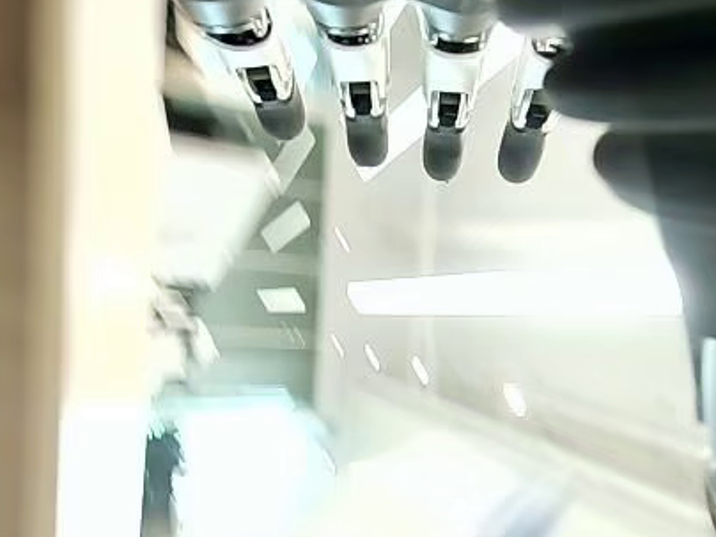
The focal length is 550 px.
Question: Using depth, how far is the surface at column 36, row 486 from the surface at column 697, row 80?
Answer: 35.6 cm.

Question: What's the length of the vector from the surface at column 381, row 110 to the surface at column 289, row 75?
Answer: 3.0 cm.

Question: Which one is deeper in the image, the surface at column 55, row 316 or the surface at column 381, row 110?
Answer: The surface at column 55, row 316.

